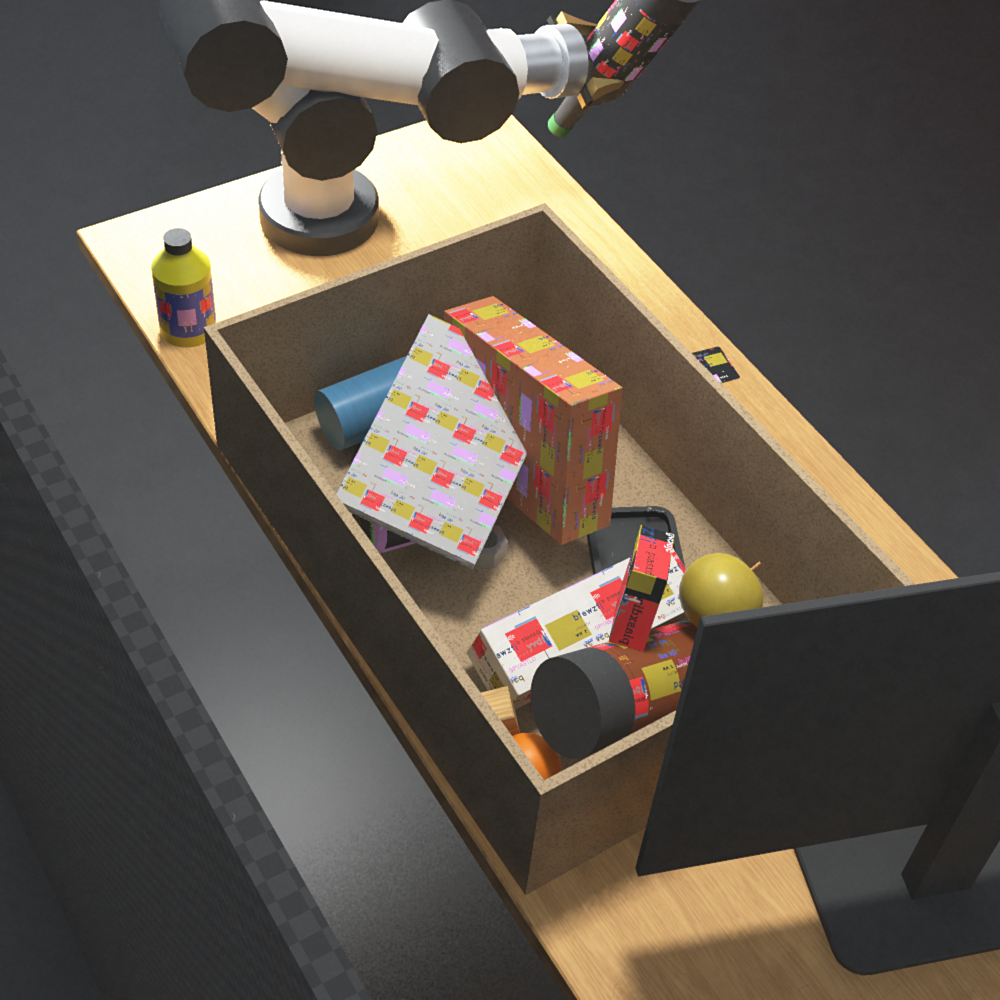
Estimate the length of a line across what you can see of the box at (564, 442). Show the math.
Real span ≈ 22.6 cm
Endpoints: (519, 315), (595, 530)
Apparent span = √((595 - 519)² + (530 - 315)²) = 228 px
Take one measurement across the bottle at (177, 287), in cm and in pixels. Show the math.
Real span ≈ 6.2 cm
Endpoints: (154, 290), (212, 284)
Apparent span = √((212 - 154)² + (290 - 284)²) = 58 px
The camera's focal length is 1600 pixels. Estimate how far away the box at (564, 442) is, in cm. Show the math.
Depth = focal length × real span / apparent span = 1600 × 22.6 / 228 = 158.6 cm
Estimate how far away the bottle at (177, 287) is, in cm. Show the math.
Depth = focal length × real span / apparent span = 1600 × 6.2 / 58 = 171.0 cm
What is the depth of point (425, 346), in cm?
156.6
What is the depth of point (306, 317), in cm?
161.7
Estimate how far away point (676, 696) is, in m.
1.38
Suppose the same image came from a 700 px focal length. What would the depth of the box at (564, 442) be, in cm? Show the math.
Depth = focal length × real span / apparent span = 700 × 22.6 / 228 = 69.4 cm
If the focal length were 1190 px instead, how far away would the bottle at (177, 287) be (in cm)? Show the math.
Depth = focal length × real span / apparent span = 1190 × 6.2 / 58 = 127.2 cm
